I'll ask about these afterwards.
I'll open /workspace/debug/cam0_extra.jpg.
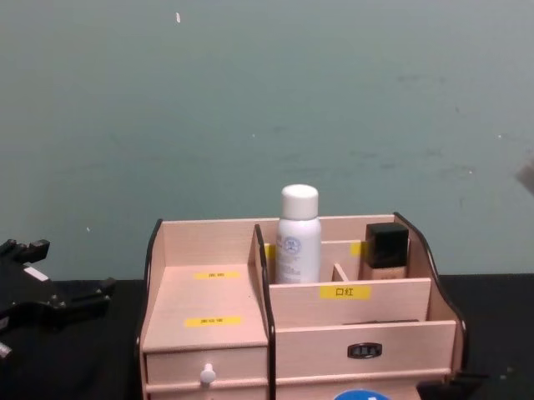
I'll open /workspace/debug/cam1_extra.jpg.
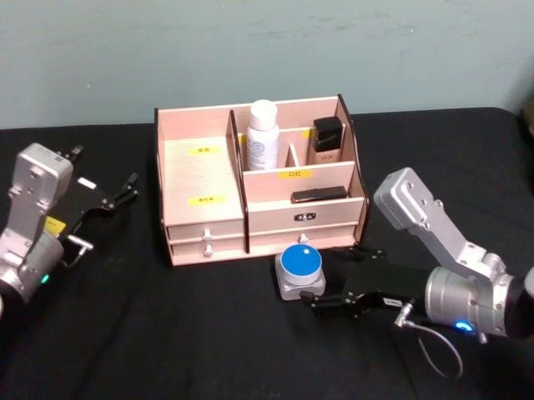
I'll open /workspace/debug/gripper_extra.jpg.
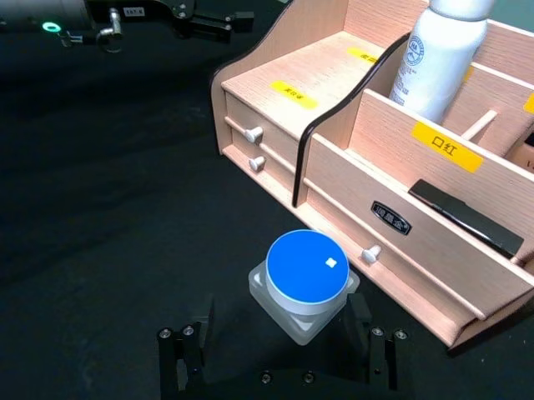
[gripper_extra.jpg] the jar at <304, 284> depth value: 20 cm
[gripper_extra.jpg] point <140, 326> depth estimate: 24 cm
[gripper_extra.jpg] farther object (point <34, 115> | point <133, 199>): Point <34, 115>
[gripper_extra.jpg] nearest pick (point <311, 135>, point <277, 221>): Point <311, 135>
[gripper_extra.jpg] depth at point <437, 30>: 20 cm
